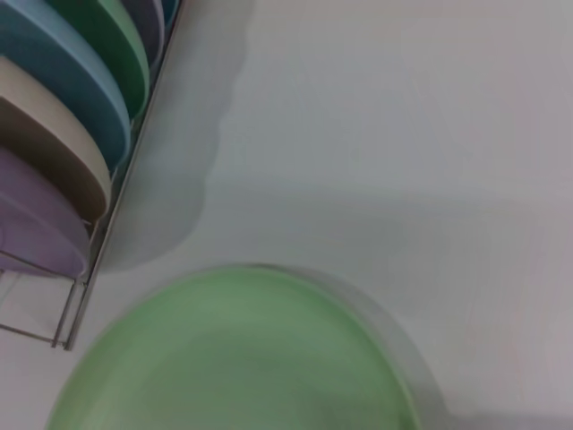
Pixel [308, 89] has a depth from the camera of 33.5cm.
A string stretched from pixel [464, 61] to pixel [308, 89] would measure 9.2cm.
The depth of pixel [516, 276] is 24.8cm.
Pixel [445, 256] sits 26.3cm from the camera.
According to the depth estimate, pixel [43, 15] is 25.2cm from the camera.
